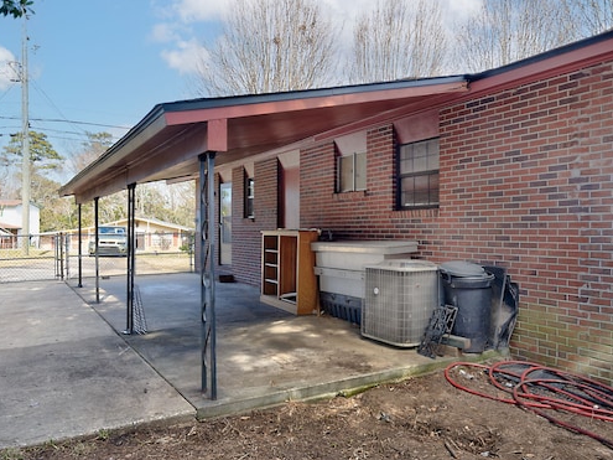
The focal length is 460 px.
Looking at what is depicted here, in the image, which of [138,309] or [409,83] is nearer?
[409,83]

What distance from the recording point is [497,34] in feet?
45.8

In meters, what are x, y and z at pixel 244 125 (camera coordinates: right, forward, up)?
(-0.59, 4.44, 0.99)

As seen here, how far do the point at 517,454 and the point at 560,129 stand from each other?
309 centimetres

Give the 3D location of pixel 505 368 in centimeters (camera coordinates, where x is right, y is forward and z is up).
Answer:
(201, 459, -140)

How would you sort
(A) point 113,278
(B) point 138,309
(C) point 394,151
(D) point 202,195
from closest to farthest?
(D) point 202,195 < (C) point 394,151 < (B) point 138,309 < (A) point 113,278

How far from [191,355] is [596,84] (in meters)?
4.82

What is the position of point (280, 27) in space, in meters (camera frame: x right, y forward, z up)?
(-0.88, 16.03, 6.92)

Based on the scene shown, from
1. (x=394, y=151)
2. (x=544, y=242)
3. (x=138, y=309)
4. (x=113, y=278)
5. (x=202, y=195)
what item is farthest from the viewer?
(x=113, y=278)

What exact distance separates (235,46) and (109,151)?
12.5 meters

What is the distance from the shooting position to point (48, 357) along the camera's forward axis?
511cm

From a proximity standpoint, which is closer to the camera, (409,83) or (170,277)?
(409,83)

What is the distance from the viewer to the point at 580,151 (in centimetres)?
431

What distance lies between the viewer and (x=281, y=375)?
14.0 ft

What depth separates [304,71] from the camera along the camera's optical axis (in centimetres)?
1623

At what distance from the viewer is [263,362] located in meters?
4.68

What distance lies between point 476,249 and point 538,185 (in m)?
1.02

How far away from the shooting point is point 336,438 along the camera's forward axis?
3.23 meters

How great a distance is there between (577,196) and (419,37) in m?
12.2

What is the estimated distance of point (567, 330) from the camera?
4419mm

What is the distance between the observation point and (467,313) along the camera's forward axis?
4.87m

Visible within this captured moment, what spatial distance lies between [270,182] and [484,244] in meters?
5.63

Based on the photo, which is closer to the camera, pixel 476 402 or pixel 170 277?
pixel 476 402
